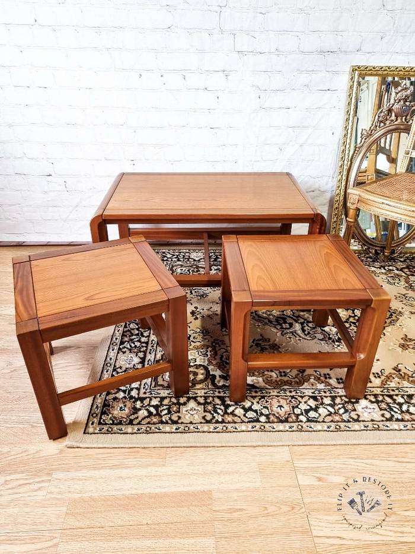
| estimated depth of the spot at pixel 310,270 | 4.3 feet |
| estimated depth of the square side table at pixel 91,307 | 3.8 feet |
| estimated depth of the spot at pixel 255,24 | 5.6 feet |
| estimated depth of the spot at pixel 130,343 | 5.1 feet |
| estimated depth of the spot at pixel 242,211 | 5.0 feet |
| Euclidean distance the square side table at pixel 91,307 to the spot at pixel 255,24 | 3.7 feet |
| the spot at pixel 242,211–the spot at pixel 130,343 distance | 1.7 feet |
